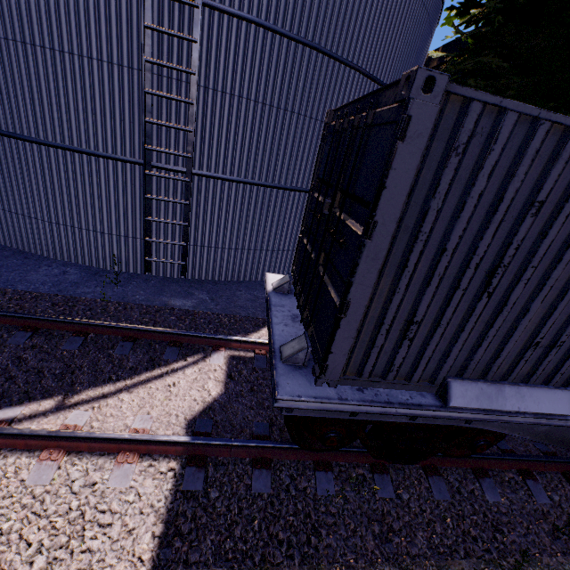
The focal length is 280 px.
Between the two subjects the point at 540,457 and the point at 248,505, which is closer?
the point at 248,505

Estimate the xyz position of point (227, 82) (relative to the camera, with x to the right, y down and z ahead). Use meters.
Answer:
(-1.24, -4.37, 6.14)

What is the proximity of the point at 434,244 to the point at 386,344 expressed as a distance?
1.04 metres

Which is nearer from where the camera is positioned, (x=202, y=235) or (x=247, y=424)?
(x=247, y=424)

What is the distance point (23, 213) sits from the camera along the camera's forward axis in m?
7.05

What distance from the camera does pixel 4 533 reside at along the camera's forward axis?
258cm

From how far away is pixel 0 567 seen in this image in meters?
2.41

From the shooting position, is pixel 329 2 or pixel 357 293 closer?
pixel 357 293

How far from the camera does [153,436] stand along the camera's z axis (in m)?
3.34

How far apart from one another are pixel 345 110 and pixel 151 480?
4.73 meters

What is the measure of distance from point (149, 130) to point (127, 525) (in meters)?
6.56

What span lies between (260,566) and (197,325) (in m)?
3.91

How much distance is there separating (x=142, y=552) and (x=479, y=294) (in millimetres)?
3951

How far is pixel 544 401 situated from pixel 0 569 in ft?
17.9

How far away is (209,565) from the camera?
8.82ft

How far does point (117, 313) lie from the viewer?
18.6ft

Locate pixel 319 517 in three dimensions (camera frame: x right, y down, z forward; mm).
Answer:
(383, 2595, 3188)

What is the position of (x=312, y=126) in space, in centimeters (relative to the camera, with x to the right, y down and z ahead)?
(70, -407, 730)

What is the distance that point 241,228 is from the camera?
773 cm

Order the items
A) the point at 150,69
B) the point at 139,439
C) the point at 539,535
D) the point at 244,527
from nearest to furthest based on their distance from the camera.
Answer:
the point at 244,527, the point at 139,439, the point at 539,535, the point at 150,69

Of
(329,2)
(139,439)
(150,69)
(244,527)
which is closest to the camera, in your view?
(244,527)

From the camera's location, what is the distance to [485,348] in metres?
2.91

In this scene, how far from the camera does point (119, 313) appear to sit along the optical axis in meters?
5.68
